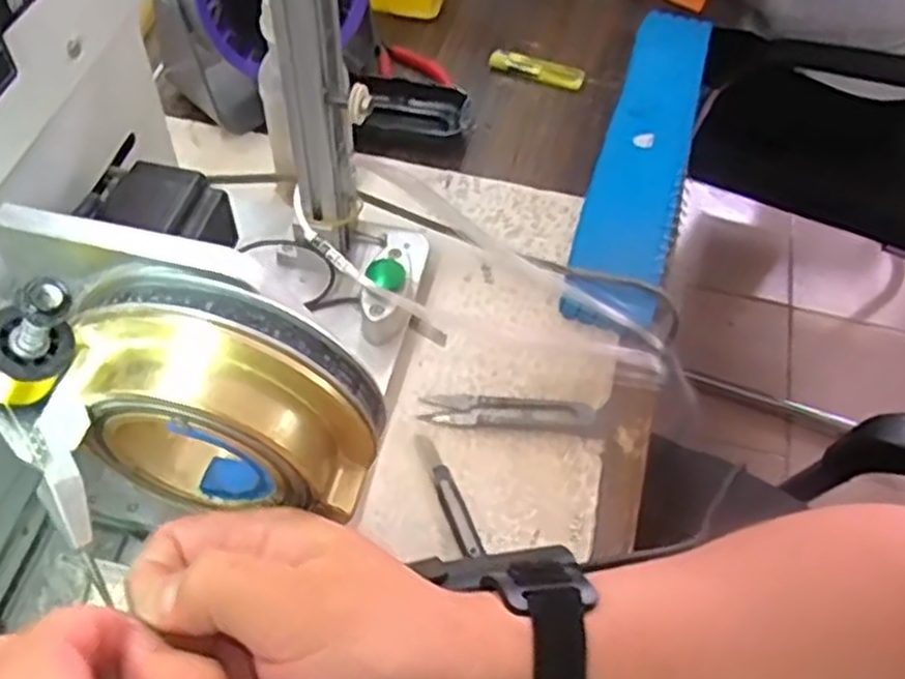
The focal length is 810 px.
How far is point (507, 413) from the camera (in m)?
0.482
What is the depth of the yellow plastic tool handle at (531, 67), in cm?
67.4
